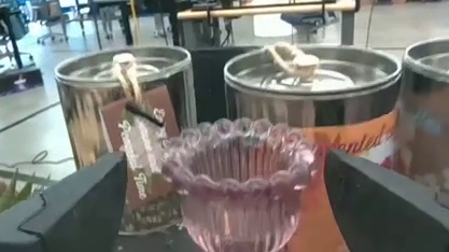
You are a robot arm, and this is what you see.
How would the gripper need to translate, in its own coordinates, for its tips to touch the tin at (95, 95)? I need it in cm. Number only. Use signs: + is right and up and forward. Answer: -5.9, +0.1, +6.1
